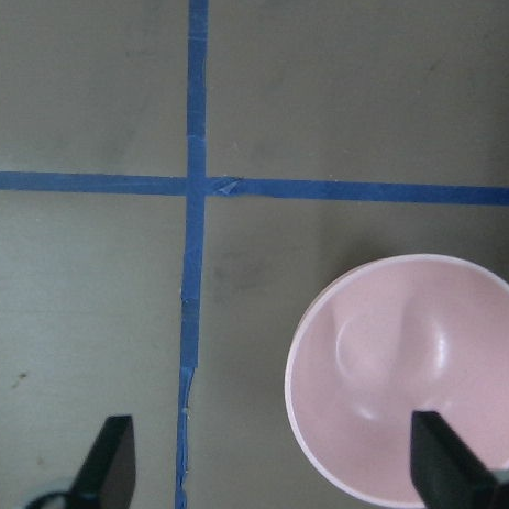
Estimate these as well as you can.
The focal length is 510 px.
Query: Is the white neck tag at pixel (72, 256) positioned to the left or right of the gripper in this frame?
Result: The camera can't see the white neck tag from here.
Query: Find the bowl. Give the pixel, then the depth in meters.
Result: (417, 378), 0.284m
